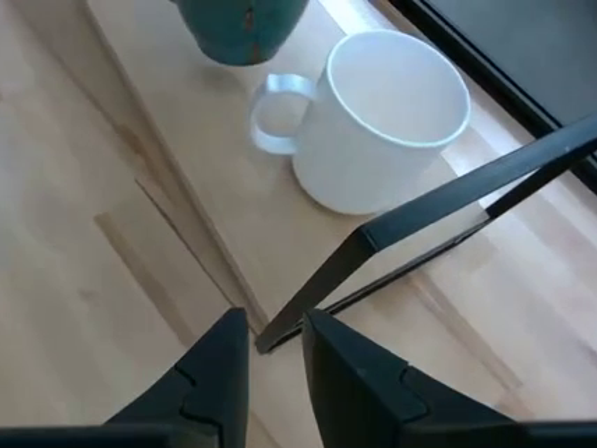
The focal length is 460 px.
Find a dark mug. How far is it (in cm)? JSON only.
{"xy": [240, 28], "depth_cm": 27.6}
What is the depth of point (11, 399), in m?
0.275
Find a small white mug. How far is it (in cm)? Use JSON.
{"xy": [389, 106], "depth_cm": 29.3}
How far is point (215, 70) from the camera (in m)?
0.354
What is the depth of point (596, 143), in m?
0.211
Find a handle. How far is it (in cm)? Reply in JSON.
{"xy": [281, 84], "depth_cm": 25.3}
